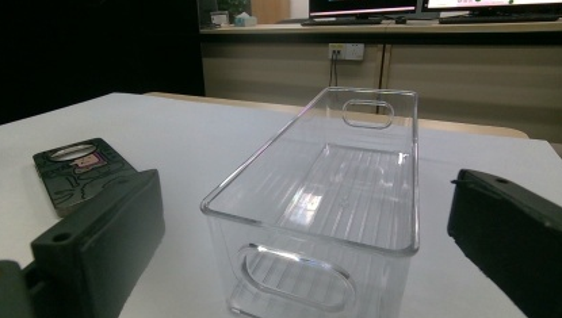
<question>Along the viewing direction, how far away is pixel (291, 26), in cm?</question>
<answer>149.4cm</answer>
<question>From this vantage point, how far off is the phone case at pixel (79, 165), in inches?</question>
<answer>12.7in</answer>
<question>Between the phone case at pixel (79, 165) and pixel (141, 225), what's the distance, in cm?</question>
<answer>30.9cm</answer>
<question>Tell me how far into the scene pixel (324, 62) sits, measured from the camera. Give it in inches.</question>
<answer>58.7in</answer>
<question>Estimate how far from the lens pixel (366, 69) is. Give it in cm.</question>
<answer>143.7cm</answer>
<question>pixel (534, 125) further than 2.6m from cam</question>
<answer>no</answer>
